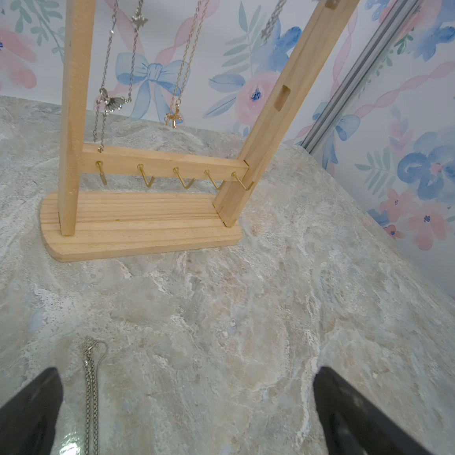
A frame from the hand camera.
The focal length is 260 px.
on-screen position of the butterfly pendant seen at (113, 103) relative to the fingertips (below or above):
above
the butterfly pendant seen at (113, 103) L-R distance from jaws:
left by 6.1 cm
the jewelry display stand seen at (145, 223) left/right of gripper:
left
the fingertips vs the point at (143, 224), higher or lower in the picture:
lower
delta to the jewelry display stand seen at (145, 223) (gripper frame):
left by 5.4 cm, down by 5.2 cm and forward by 22.2 cm
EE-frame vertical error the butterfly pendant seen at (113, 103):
up by 7.5 cm
